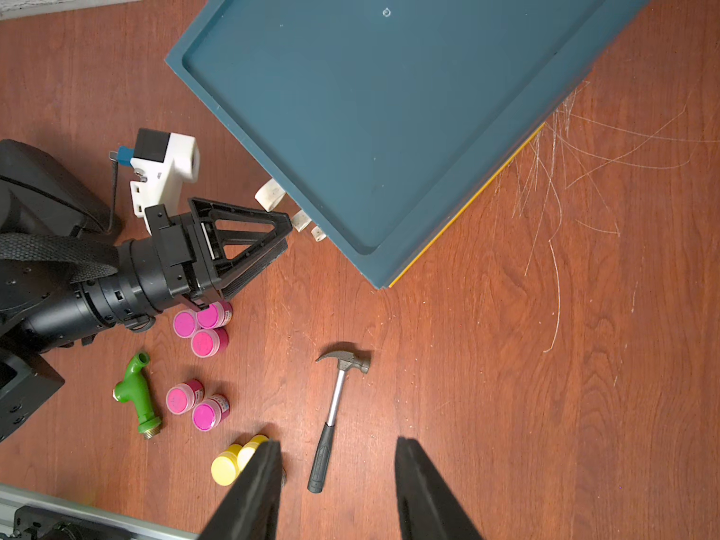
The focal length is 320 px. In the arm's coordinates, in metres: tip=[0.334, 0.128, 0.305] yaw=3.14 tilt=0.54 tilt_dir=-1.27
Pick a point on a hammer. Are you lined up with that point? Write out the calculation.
Hammer: pixel (348, 362)
Going straight down, the gripper lands at: (385, 337)
Offset right in the picture ≈ -0.043 m
Offset up in the picture ≈ -0.027 m
Picture right, in the arm's axes = (cos(yaw), sin(yaw)) = (cos(3.14), sin(3.14)) = (-1.000, 0.002)
Picture up, in the arm's axes = (-sin(yaw), cos(yaw)) = (-0.002, -1.000)
Move = offset right × picture right + offset up × picture up = -0.043 × (-1.000, 0.002) + (-0.027) × (-0.002, -1.000) = (0.043, 0.027) m
Target = tip + move = (0.334, 0.128) + (0.043, 0.027) = (0.377, 0.155) m
Distance to move = √(0.043² + 0.027²) = 0.051 m
Lined up (within 0.02 m)? 0.051 ≥ 0.02, so no
